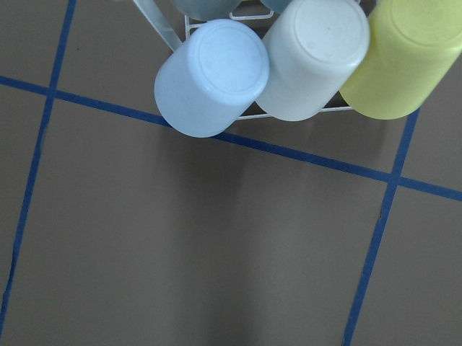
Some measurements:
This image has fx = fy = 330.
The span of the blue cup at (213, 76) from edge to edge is 6 cm.
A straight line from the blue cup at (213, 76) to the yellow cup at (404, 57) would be 12 cm long.
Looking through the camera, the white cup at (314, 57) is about 20 cm away.
